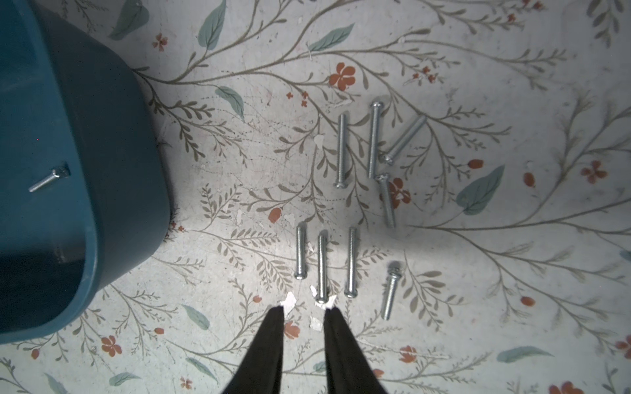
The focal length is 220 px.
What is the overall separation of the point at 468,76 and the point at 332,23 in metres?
0.087

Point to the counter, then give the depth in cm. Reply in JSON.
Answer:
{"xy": [478, 307], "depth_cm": 14.3}

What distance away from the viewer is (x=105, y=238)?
10.3 cm

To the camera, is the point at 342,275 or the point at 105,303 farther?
the point at 105,303

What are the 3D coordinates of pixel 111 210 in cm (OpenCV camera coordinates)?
(-9.4, 0.8, 10.6)

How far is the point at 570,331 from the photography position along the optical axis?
138 millimetres

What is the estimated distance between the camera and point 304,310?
15.8 cm

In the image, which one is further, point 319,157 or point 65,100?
point 319,157

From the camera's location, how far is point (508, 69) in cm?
12.7

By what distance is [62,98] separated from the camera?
9.2cm

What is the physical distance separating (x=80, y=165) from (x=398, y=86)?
0.166 m

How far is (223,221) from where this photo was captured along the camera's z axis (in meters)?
0.159

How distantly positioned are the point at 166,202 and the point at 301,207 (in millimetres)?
93

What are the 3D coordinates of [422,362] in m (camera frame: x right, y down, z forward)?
(0.079, 0.109, 0.152)

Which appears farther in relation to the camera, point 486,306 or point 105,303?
point 105,303

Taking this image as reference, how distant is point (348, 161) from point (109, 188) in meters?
0.130

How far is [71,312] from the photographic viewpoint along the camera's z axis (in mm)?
105

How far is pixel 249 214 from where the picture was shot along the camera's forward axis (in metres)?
0.156
